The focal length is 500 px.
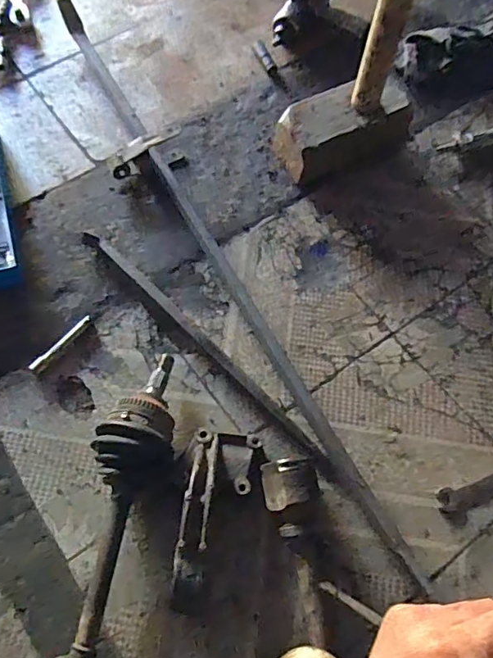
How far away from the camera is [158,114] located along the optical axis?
3.339 ft

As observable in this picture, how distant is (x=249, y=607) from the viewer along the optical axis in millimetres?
641

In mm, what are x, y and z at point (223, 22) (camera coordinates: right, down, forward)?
(-53, -674, 1164)

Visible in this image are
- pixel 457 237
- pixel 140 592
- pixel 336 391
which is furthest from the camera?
pixel 457 237

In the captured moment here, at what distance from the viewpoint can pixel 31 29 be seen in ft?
3.589

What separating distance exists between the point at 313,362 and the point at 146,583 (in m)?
0.407

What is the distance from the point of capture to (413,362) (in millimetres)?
835

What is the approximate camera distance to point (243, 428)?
72.2 cm

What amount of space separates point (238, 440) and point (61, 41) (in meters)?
0.937

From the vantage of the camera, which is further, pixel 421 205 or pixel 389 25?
pixel 421 205

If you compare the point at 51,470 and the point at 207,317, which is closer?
the point at 51,470

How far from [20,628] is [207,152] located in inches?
32.89

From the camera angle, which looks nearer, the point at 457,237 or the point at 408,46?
the point at 457,237

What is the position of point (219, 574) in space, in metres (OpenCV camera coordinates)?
(-0.037, 0.328, 0.654)

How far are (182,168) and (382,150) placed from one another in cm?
37.6

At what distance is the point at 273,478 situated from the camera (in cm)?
68.7

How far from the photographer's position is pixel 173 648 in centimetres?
61.4

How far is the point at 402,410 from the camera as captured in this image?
0.791 meters

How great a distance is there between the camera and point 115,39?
110.8cm

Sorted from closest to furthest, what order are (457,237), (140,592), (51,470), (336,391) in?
(140,592), (51,470), (336,391), (457,237)

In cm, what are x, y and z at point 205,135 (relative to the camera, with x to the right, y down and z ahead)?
(-8.2, -37.2, 100.1)

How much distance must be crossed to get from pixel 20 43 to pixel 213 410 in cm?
89.2
